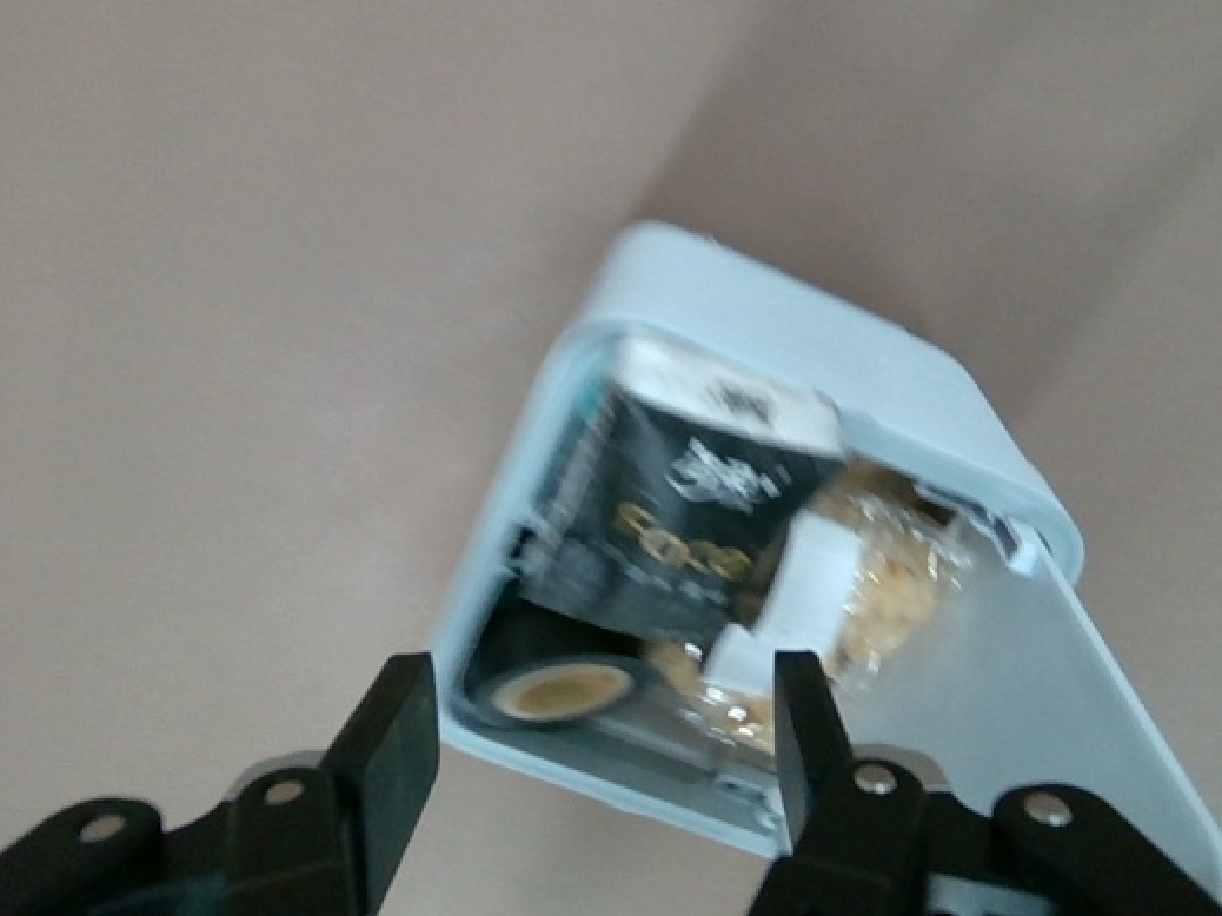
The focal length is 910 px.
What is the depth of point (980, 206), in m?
0.32
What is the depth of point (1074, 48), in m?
0.29
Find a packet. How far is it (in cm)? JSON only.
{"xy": [681, 509], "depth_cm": 20.6}
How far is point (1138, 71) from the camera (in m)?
0.30
